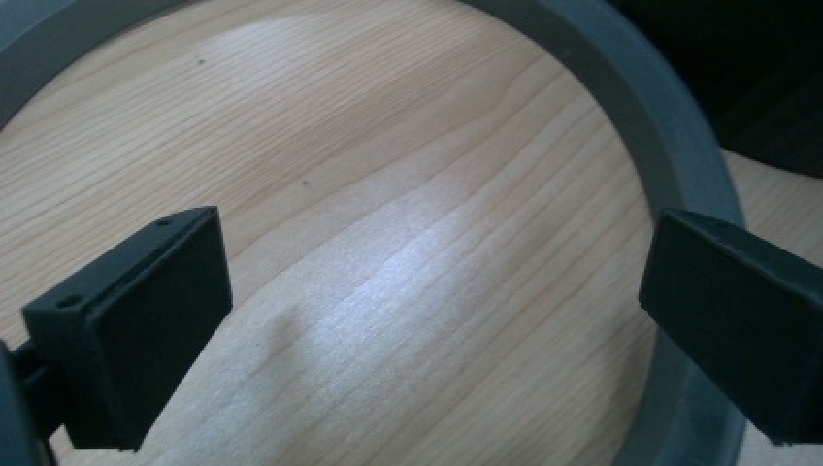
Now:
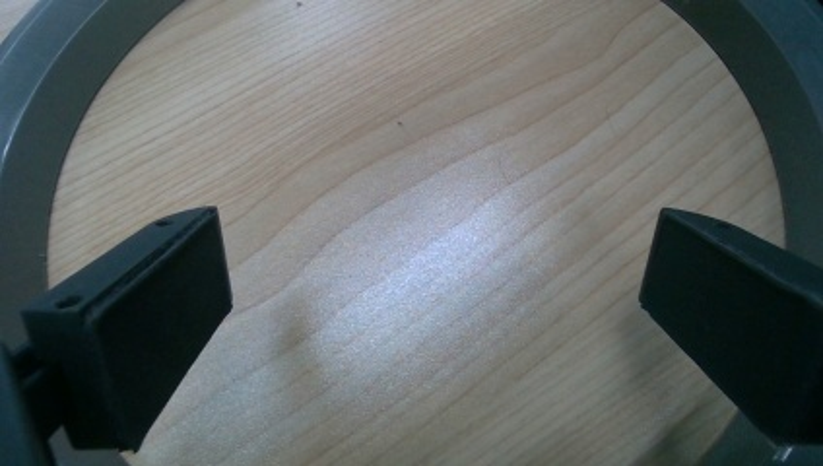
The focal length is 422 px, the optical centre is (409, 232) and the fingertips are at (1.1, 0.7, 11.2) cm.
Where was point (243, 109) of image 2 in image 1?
[142, 174]
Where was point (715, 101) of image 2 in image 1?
[597, 146]
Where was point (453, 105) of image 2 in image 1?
[357, 161]
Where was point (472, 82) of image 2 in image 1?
[376, 136]
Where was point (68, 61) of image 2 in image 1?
out of view
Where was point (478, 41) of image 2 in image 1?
[380, 95]
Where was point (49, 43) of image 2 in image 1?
out of view
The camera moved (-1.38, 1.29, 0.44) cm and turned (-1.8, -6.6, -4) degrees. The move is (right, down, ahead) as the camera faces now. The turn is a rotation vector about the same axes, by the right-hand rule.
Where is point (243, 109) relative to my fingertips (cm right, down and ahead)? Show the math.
Same point in image 1: (142, 174)
Lens distortion: small
Without the rotation = (142, 174) rotated by (1.8, 6.6, 4) degrees = (209, 149)
Parallax in y = 149 - 109 = 40 px
Pixels from centre = 149 - 232 = -83 px
Depth = (focal length * move down - pixels from centre * move ahead) / parallax = (422 * 1.29 - (-83) * 0.44) / 40 = (544.38 - (-36.52)) / 40 = 580.9 / 40 = 14.5 cm
Right of the camera = (x - centre x) * depth / focal length = (243 - 409) * 14.5 / 422 = -5.7 cm
Down from the camera = (y - centre y) * depth / focal length = (109 - 232) * 14.5 / 422 = -4.2 cm
From the fingertips = (right, down, depth) - fingertips = (-5.7, -4.2, 14.5) - (1.1, 0.7, 11.2) = (-6.8, -4.9, 3.3) cm
Is that point where the fingertips would close? no
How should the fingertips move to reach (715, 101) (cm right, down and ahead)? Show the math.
Same point in image 1: (597, 146)
Lens distortion: small
Without the rotation = (597, 146) rotated by (1.8, 6.6, 4) degrees = (667, 142)
Parallax in x = 667 - 715 = -48 px
Pixels from centre = 667 - 409 = 258 px
Depth = (focal length * move right - pixels from centre * move ahead) / parallax = (422 * (-1.38) - 258 * 0.44) / (-48) = (-582.36 - 113.52) / (-48) = -695.88 / (-48) = 14.5 cm
Right of the camera: about 10.7 cm
Down from the camera: about -4.5 cm
From the fingertips = (right, down, depth) - fingertips = (10.7, -4.5, 14.5) - (1.1, 0.7, 11.2) = (9.6, -5.2, 3.3) cm
Is that point where the fingertips would close? no
